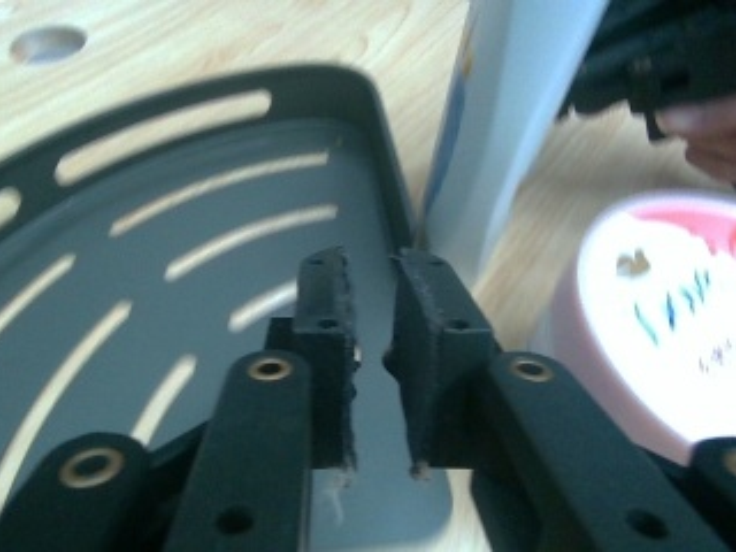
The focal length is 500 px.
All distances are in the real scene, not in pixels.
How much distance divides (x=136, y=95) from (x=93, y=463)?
0.298m

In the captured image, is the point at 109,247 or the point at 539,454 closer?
the point at 539,454

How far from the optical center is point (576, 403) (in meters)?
0.066

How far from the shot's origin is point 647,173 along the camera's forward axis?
0.960 feet

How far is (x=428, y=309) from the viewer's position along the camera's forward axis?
0.082 meters

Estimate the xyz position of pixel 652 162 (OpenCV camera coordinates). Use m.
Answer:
(0.162, -0.065, 0.300)

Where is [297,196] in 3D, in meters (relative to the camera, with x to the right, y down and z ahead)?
(-0.036, -0.040, 0.252)

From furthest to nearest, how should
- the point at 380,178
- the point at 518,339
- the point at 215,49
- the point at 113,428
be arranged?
1. the point at 215,49
2. the point at 380,178
3. the point at 518,339
4. the point at 113,428

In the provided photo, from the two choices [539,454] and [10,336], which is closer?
[539,454]

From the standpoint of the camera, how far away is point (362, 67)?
0.334 metres

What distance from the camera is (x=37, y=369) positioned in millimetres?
182

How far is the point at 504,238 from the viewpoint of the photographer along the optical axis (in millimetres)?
252

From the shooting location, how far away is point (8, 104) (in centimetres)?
28.1

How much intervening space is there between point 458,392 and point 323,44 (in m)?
0.329

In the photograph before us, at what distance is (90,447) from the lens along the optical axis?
5.5cm

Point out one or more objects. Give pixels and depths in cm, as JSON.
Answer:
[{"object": "tray floor", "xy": [65, 346], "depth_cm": 19.0}]

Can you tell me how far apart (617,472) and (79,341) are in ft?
0.649

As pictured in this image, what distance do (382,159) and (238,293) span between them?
9.2 cm
